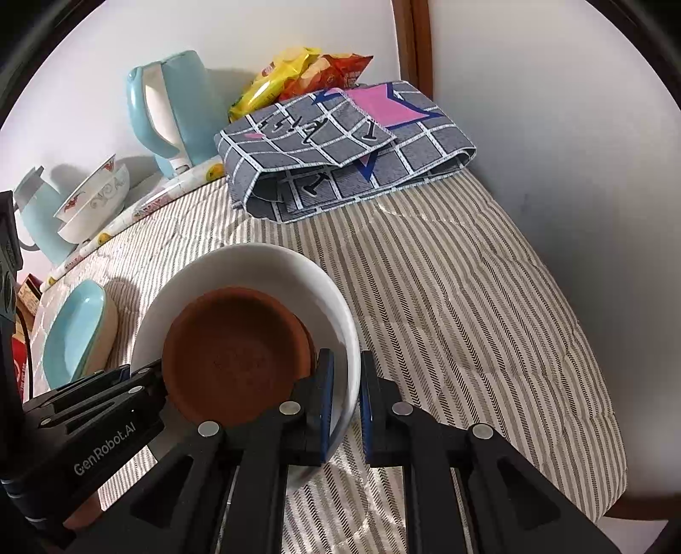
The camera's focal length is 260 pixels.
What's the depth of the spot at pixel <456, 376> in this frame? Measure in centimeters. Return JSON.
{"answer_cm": 15.3}
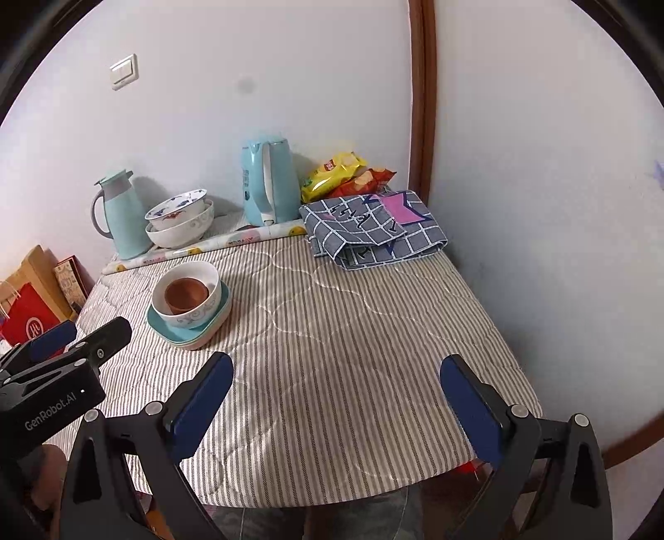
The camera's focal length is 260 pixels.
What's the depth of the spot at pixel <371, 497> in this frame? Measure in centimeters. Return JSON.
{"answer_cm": 20.9}
